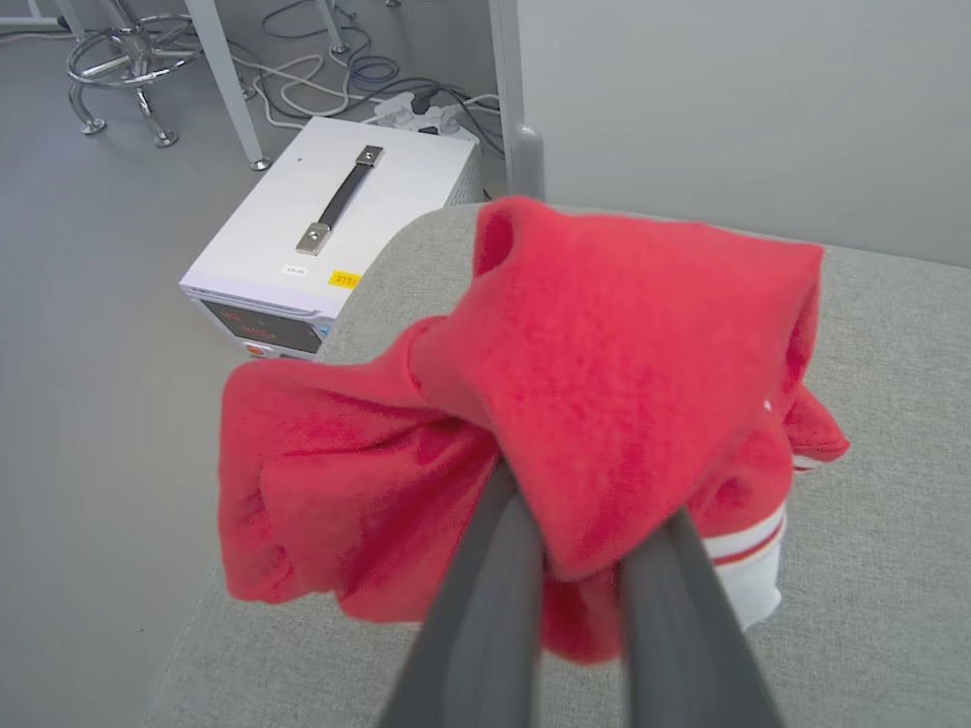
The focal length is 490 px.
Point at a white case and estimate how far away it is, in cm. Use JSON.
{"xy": [339, 232], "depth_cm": 62.4}
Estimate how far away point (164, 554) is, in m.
0.598
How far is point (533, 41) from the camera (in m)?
0.510
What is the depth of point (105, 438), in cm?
67.4
